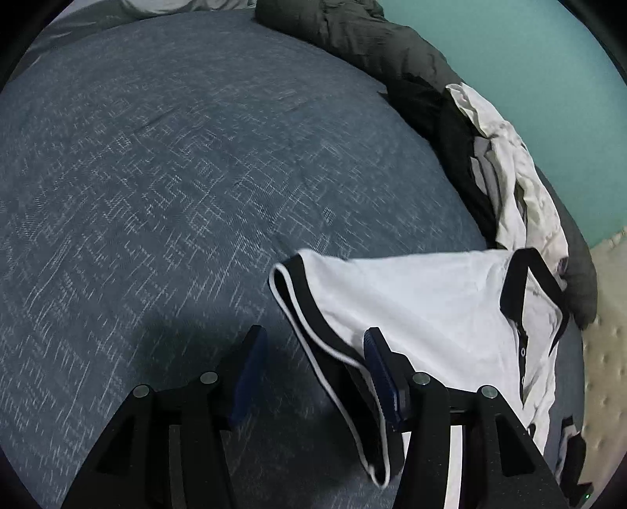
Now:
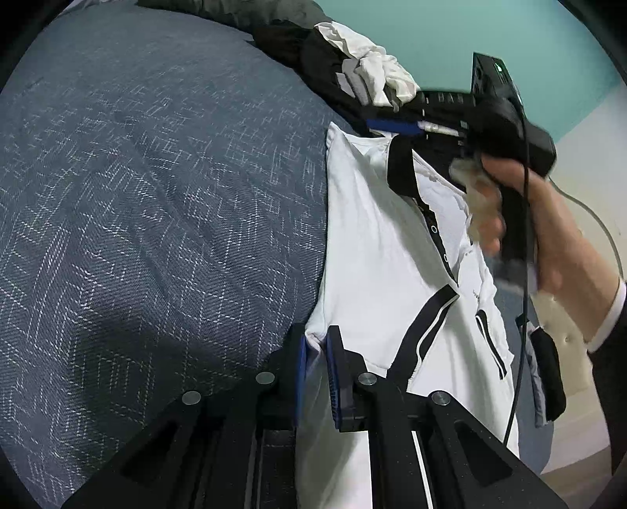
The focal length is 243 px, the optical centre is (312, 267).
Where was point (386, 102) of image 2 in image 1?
[514, 207]
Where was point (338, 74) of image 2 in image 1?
[472, 160]
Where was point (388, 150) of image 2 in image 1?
[508, 266]
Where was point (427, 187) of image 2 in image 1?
[529, 306]
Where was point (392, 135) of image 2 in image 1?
[513, 248]
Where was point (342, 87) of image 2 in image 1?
[476, 180]
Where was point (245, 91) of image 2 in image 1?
[399, 195]
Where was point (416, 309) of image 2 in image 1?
hidden
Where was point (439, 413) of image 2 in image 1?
on the gripper
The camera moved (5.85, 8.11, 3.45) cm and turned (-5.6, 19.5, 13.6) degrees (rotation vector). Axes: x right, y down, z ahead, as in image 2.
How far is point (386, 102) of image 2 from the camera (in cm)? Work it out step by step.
Same point in image 1: (514, 207)
Lens distortion: too large to triangulate
Depth ≈ 31.7 cm
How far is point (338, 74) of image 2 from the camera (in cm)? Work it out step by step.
Same point in image 1: (472, 160)
Lens distortion: too large to triangulate
Depth ≈ 33.5 cm
